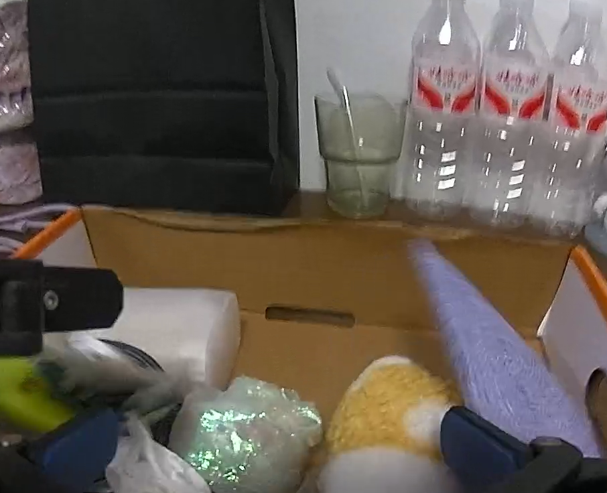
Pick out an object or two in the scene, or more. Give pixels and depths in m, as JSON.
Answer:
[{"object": "green pack", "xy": [1, 392], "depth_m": 0.192}, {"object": "yellow plush", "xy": [386, 406], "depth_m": 0.181}, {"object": "purple cone", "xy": [494, 352], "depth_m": 0.175}, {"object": "cardboard box", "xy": [319, 265], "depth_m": 0.307}]

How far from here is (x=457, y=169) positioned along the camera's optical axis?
0.453 meters

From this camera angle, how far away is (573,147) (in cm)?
40.2

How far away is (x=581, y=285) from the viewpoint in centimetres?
25.2

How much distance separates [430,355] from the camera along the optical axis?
0.954ft

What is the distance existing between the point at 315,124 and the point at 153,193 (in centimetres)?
17.9

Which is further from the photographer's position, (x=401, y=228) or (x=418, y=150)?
(x=418, y=150)

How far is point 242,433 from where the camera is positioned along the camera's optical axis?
0.178 metres

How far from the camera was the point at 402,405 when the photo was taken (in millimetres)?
180

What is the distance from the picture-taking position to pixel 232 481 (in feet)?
0.561

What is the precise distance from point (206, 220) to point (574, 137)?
1.078ft

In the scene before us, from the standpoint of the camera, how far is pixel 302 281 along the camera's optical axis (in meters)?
0.315

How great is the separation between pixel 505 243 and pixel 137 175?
333mm

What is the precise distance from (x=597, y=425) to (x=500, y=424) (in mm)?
107

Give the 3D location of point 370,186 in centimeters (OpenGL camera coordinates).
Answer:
(6.3, 5.7, -46.8)

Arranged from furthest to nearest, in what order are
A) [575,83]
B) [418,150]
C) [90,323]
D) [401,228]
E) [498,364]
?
[418,150] → [575,83] → [401,228] → [498,364] → [90,323]

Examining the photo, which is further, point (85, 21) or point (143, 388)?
point (85, 21)

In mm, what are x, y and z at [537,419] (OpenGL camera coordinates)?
(82, -58, -152)
